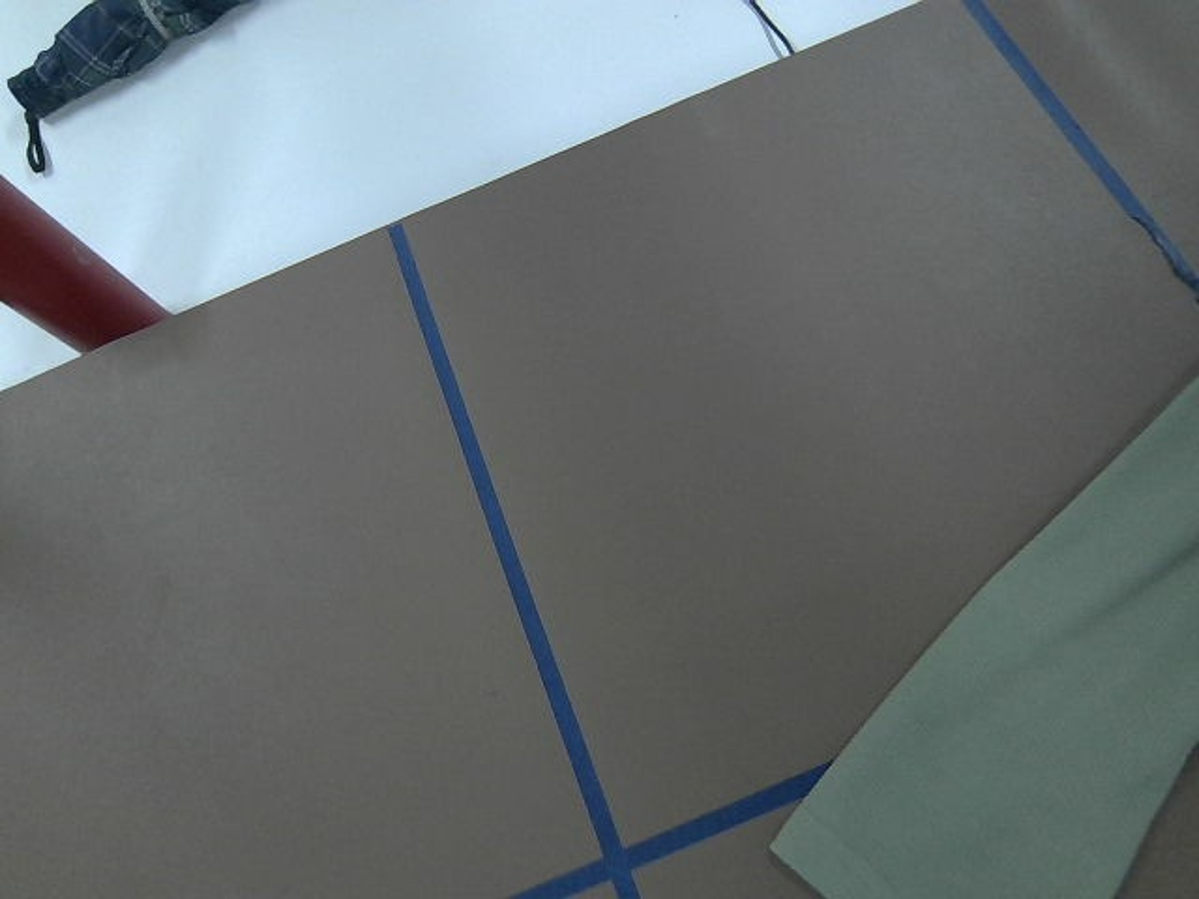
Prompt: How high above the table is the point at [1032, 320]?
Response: 0.0 cm.

